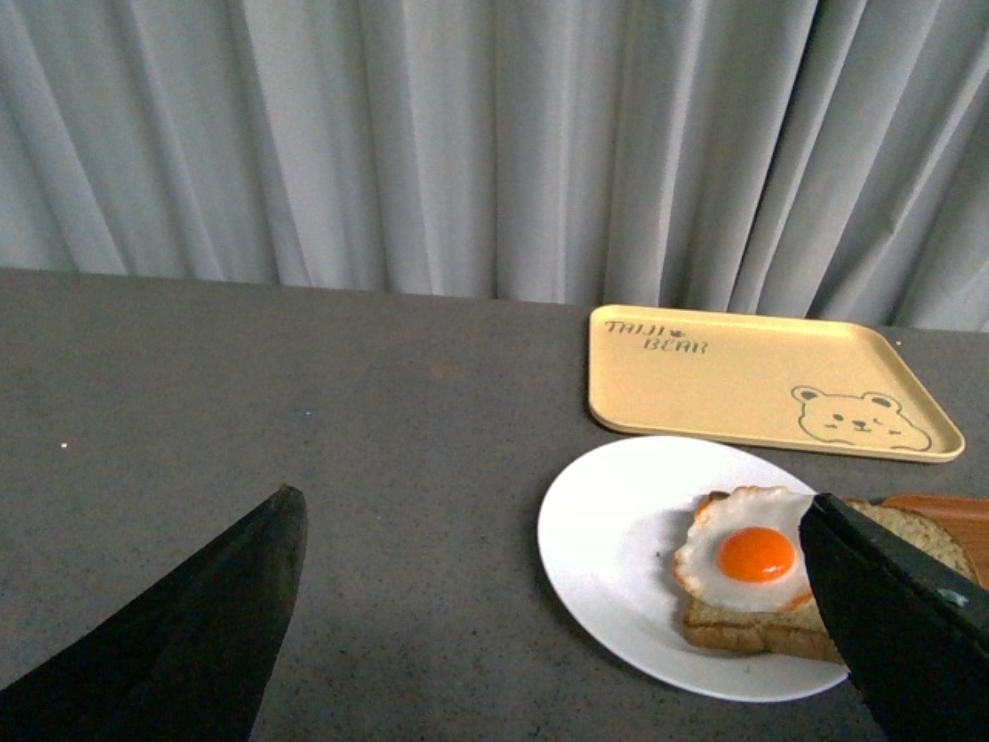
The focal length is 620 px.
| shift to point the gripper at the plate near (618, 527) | 0.08m to the right / 0.23m down. |
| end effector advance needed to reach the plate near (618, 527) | 0.24m. |
